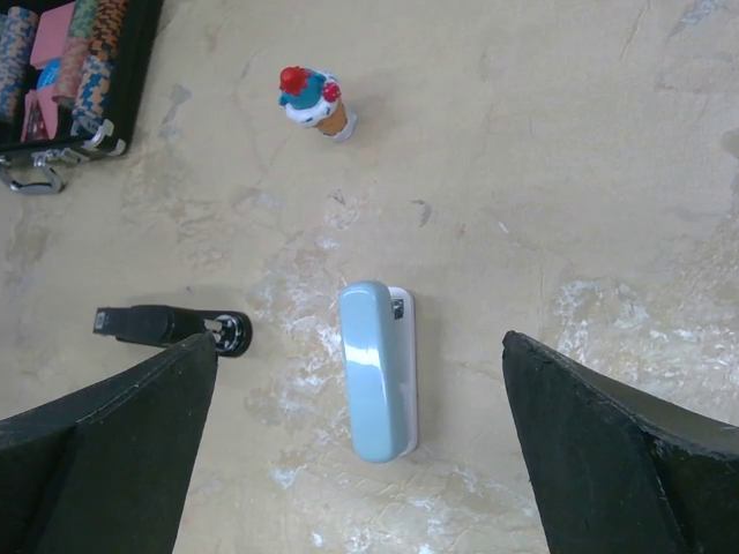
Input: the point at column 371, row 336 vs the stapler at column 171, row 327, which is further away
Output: stapler at column 171, row 327
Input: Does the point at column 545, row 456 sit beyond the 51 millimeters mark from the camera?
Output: Yes.
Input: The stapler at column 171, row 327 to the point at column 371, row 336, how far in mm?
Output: 146
